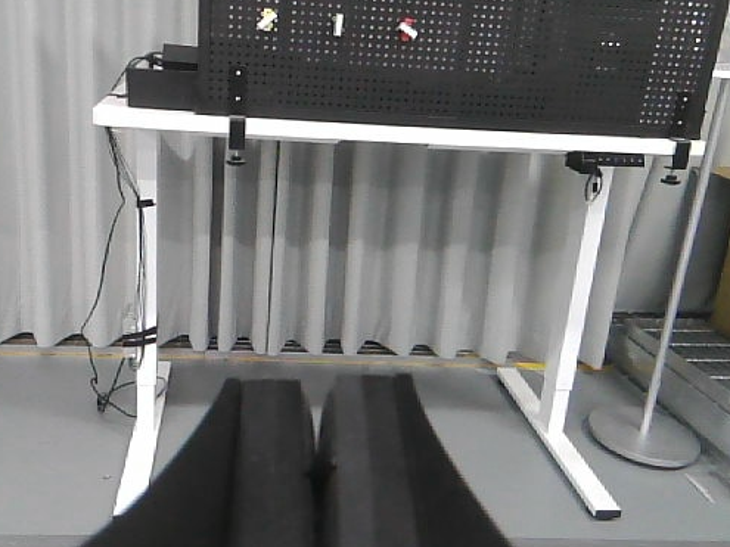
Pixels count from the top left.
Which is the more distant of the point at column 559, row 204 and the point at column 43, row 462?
The point at column 559, row 204.

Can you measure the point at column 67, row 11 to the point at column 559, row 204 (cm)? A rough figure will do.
148 cm.

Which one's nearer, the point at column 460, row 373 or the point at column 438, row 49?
The point at column 438, row 49.

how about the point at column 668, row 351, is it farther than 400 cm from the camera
No.

